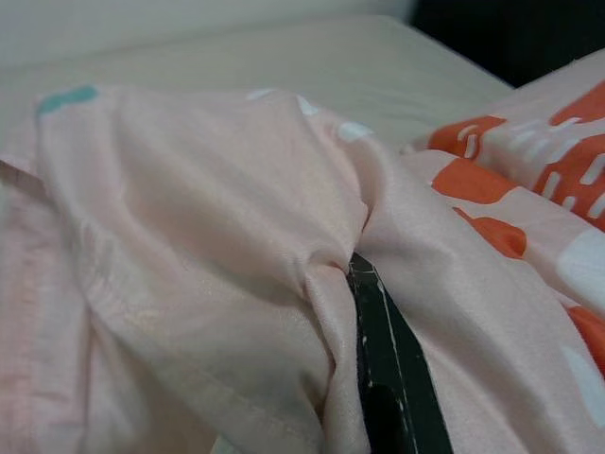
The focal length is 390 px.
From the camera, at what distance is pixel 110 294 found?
0.11m

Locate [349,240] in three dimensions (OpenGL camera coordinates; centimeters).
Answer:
(1.1, -0.4, -9.8)

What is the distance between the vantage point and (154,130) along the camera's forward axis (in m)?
0.12

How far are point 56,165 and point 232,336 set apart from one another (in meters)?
0.10

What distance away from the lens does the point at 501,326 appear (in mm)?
85

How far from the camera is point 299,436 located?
0.252ft

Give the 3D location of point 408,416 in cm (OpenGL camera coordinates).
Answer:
(1.7, -3.2, -6.4)

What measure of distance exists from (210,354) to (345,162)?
0.07 metres

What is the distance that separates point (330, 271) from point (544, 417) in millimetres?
52

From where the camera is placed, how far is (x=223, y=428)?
83 millimetres

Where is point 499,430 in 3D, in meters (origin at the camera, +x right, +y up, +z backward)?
(0.040, -0.042, -0.079)

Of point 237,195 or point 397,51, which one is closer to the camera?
point 237,195

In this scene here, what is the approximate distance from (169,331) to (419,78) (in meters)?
0.86

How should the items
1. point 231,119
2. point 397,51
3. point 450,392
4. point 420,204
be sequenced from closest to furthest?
point 450,392 < point 420,204 < point 231,119 < point 397,51

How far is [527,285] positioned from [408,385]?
5.4cm

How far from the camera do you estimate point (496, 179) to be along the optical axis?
0.513 feet

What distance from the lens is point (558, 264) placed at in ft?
0.38

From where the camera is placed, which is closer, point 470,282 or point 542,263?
point 470,282

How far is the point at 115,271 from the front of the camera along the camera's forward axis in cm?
11.0

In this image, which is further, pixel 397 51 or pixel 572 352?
pixel 397 51

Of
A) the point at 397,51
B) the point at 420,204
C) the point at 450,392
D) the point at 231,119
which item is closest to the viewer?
the point at 450,392

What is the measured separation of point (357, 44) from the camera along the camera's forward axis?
0.88 m
